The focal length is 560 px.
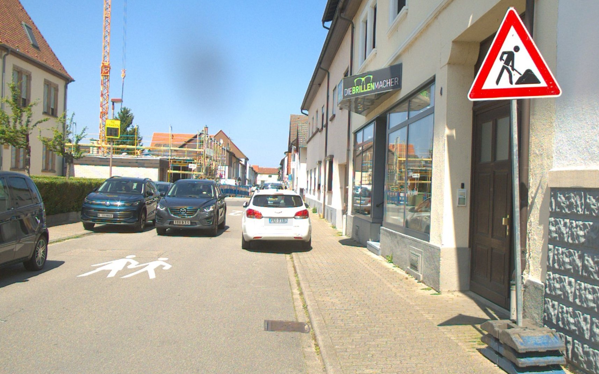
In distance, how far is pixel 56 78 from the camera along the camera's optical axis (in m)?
37.0

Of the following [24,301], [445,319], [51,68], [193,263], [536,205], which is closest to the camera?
[536,205]

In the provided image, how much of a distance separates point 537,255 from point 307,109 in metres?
38.2

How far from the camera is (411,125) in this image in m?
10.9

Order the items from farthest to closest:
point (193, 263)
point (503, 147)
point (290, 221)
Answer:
point (290, 221) → point (193, 263) → point (503, 147)

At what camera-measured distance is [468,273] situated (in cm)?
834

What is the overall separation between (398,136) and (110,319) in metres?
8.18

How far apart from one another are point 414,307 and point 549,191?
2655mm

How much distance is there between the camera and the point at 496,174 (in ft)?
24.9

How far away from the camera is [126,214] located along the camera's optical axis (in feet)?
57.1

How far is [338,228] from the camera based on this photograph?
71.4ft

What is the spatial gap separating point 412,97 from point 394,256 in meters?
3.16

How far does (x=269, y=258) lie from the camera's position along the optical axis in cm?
1279

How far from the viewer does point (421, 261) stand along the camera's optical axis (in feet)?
31.1

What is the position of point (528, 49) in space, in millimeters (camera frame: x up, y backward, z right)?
(1115, -4784, 1952)

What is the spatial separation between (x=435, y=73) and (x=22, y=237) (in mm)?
7102

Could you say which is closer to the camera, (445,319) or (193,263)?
(445,319)

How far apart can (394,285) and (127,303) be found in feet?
13.4

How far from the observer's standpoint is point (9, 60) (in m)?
30.6

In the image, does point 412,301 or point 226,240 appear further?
point 226,240

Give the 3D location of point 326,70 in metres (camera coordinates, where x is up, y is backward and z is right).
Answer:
(5.36, -27.14, 1.32)

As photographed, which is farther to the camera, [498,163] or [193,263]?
[193,263]

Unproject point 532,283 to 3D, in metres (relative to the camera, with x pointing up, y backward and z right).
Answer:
(-0.90, -5.44, 2.27)
